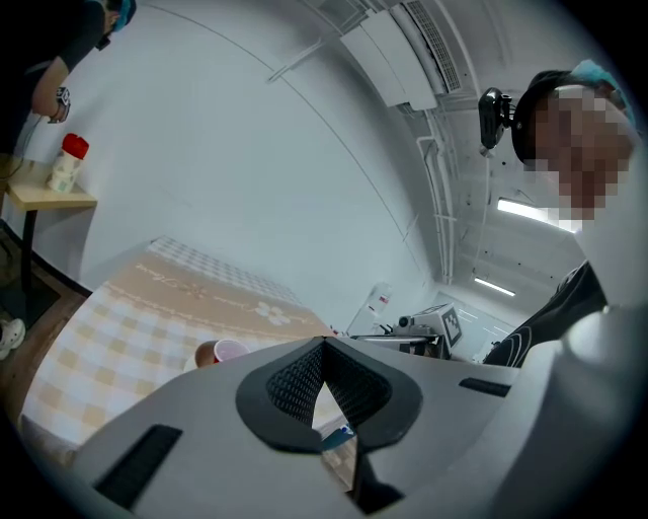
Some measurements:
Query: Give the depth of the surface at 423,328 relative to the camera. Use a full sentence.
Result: In camera coordinates, the surface at 423,328 has a depth of 0.7 feet.
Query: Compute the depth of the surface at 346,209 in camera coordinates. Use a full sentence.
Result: The surface at 346,209 is at a depth of 4.8 feet.
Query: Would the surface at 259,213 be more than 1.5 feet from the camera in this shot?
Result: yes
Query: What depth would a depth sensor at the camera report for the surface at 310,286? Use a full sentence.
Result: The depth of the surface at 310,286 is 4.9 feet.
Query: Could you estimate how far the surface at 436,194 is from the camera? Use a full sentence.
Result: Looking through the camera, the surface at 436,194 is about 5.8 feet away.
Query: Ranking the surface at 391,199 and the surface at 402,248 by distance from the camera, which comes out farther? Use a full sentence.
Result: For the surface at 391,199 versus the surface at 402,248, the deeper object is the surface at 402,248.
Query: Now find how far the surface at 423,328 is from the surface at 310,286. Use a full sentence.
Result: From the surface at 310,286 to the surface at 423,328 it is 4.3 feet.
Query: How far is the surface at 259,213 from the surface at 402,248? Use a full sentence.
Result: Going straight from the surface at 259,213 to the surface at 402,248 covers 7.2 feet.
